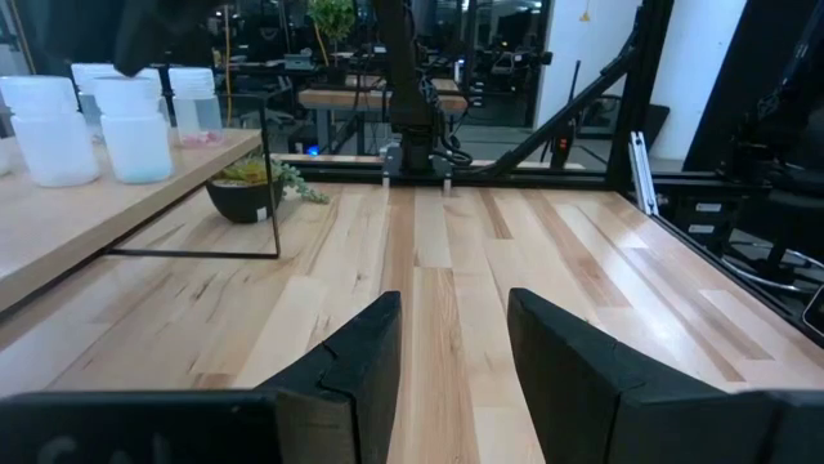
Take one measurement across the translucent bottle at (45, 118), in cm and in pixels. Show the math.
Physical size ≈ 6.2 cm
Edge pixels: (32, 77), (68, 184)
Apparent size = √((68 - 32)² + (184 - 77)²) = 113 px
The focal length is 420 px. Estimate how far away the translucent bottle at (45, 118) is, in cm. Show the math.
Depth = focal length · physical size / apparent size = 420 · 6.2 / 113 = 23.0 cm
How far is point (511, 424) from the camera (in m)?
0.286
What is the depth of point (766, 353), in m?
0.360
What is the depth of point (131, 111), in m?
0.250
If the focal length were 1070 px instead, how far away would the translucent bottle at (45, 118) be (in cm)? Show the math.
Depth = focal length · physical size / apparent size = 1070 · 6.2 / 113 = 58.7 cm
